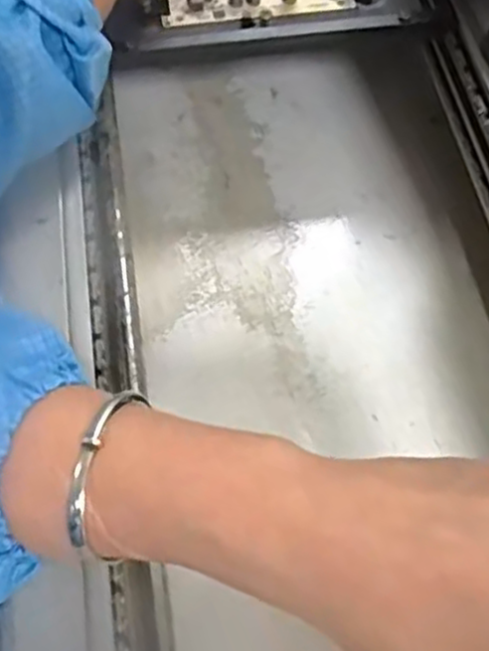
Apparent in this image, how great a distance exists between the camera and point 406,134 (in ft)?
1.833

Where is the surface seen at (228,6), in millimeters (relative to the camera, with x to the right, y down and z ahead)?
(-10, -206, 462)

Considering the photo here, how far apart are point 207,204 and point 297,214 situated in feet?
0.212

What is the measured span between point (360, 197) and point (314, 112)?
0.080m

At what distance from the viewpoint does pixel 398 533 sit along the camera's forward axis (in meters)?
0.244

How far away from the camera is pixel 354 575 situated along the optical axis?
24.1cm

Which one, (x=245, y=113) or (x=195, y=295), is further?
(x=245, y=113)

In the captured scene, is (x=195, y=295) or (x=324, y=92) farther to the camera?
(x=324, y=92)

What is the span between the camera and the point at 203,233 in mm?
518

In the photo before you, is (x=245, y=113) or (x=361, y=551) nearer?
(x=361, y=551)

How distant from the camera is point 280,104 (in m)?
0.564

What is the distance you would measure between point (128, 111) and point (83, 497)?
1.189 feet

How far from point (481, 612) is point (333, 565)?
0.043 meters

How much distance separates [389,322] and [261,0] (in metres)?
0.225

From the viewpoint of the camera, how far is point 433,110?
554mm

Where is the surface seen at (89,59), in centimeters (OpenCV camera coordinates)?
(-8.0, -13.8, 36.9)

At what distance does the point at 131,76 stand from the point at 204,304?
0.205 m

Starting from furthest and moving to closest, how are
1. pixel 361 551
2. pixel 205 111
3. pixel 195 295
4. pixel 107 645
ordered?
pixel 205 111
pixel 195 295
pixel 107 645
pixel 361 551

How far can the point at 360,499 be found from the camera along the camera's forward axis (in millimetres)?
252

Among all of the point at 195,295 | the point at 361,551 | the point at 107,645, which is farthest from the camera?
the point at 195,295

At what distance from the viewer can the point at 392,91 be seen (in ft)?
1.868

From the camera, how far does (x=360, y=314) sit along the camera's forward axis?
499 mm

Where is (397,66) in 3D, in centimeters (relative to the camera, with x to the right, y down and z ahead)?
(11.8, -20.1, 56.7)
